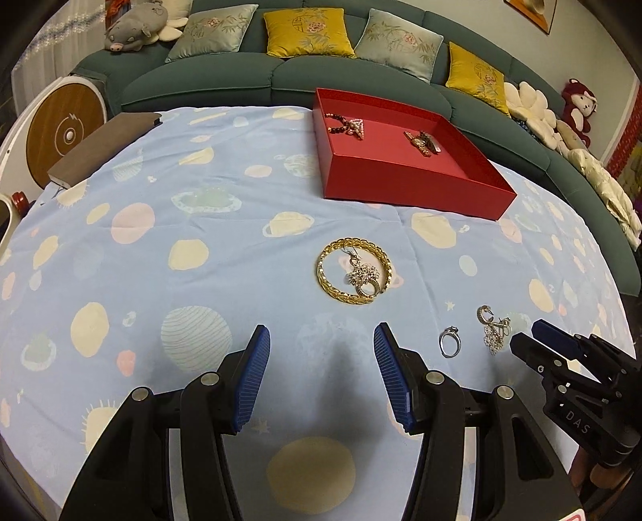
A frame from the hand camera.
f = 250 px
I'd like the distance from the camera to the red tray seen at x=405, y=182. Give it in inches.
Estimated at 9 in.
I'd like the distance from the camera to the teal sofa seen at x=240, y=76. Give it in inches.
Estimated at 26 in.
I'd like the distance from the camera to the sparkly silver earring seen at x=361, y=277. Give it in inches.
Estimated at 7 in.
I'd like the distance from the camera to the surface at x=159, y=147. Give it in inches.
Estimated at 10 in.
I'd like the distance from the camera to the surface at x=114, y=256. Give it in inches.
Estimated at 6 in.
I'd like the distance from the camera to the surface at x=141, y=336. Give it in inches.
Estimated at 5 in.
